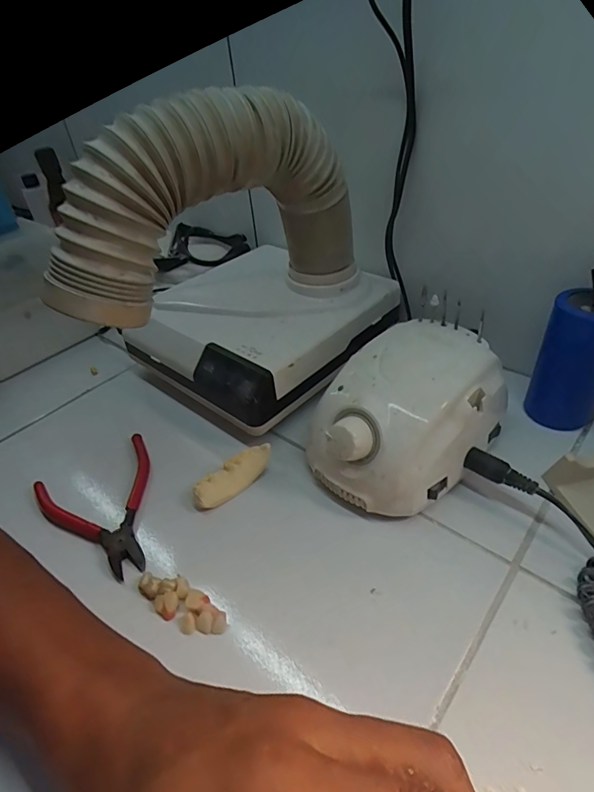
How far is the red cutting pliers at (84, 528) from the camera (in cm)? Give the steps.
Edges: (140, 434), (140, 571)
Physical size across the view ≈ 9.9 cm
Size in pixels = 571 − 434 = 137 px
Focal length ≈ 450 px
Depth = focal length × physical size ÷ size in pixels = 450 × 9.9 ÷ 137 = 32.5 cm
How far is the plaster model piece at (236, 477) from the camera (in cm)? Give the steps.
Edges: (194, 505), (270, 448)
Physical size across the view ≈ 7.2 cm
Size in pixels = √((270 − 194)² + (505 − 448)²) = 95 px
Depth = focal length × physical size ÷ size in pixels = 450 × 7.2 ÷ 95 = 34.1 cm
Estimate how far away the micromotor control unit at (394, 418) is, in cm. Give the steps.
Edges: (481, 326), (338, 497)
Physical size across the view ≈ 16.2 cm
Size in pixels = √((481 − 338)² + (497 − 326)²) = 223 px
Depth = focal length × physical size ÷ size in pixels = 450 × 16.2 ÷ 223 = 32.7 cm
